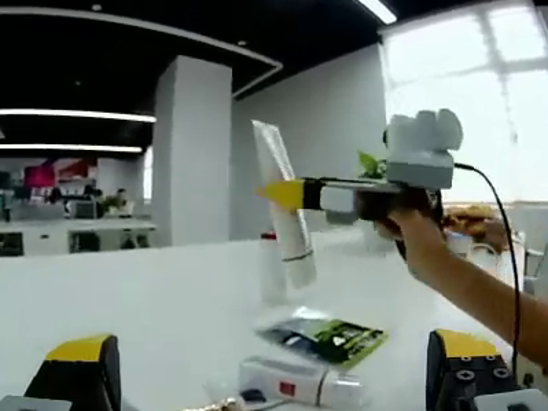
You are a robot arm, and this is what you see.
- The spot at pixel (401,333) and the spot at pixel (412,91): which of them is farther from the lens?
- The spot at pixel (412,91) sits farther back.
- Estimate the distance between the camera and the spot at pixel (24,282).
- Roughly 0.4m.
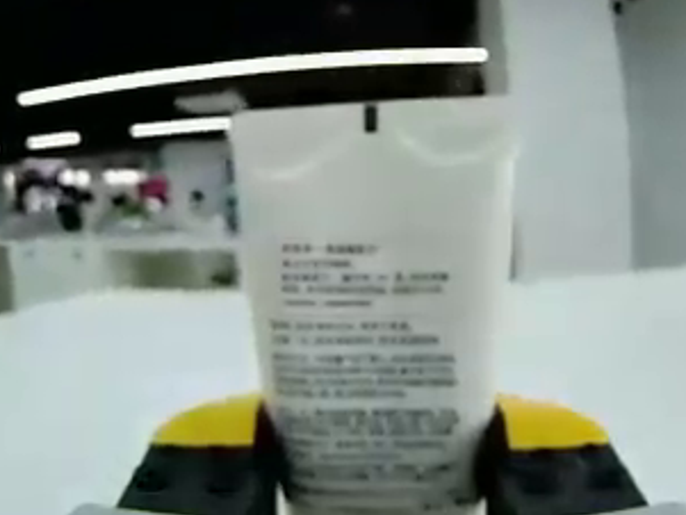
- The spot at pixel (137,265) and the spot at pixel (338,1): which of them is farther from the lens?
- The spot at pixel (338,1) sits farther back.
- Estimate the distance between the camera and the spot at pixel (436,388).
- Roughly 0.1m.
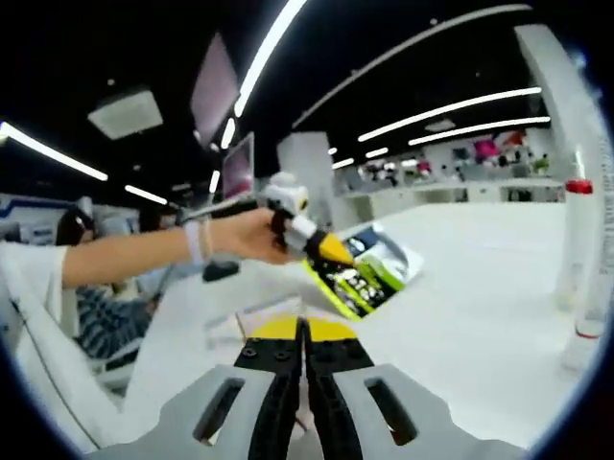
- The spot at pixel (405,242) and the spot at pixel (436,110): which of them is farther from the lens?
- The spot at pixel (436,110) sits farther back.
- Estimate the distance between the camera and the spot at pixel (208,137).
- Roughly 0.9m.
